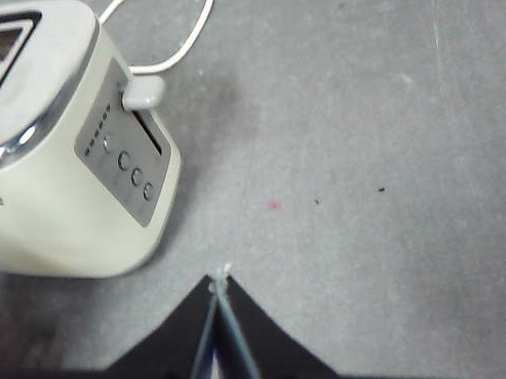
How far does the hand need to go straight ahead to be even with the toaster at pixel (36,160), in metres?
0.142 metres

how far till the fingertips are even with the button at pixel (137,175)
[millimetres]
215 millimetres

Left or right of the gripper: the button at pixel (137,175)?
left

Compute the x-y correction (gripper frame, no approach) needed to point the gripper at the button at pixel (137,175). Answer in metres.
left by 0.066 metres, down by 0.040 metres

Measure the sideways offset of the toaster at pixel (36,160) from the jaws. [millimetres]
left by 109 millimetres

